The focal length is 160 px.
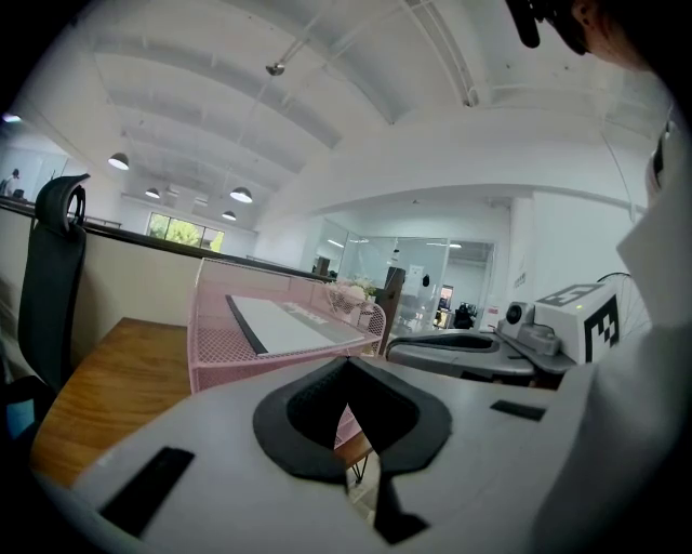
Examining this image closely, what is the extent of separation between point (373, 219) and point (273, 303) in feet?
13.782

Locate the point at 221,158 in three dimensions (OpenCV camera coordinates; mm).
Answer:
(-3085, -2898, 2898)

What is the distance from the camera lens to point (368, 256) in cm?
416.4

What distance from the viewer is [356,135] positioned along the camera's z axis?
7.884 ft

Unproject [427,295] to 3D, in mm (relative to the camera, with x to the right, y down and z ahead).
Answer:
(1668, 408, 3150)

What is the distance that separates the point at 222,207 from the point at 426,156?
5.706 m

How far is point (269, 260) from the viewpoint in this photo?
4325 mm

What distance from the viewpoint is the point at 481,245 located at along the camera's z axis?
2621 mm

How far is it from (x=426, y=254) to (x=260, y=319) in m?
3.599

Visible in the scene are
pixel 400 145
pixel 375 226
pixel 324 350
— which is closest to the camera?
pixel 324 350

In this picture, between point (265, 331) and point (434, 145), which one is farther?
point (434, 145)

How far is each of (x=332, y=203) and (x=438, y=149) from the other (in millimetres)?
1696

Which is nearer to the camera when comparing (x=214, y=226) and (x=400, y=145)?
(x=400, y=145)

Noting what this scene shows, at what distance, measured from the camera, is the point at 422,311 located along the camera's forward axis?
318.2cm

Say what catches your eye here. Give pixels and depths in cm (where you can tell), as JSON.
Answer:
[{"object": "notebook", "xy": [287, 324], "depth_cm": 20.2}, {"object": "organizer", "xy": [216, 345]}]

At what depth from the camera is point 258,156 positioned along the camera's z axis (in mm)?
3041

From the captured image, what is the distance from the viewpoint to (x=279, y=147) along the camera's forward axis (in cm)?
286.5

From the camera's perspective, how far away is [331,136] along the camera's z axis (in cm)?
260.9
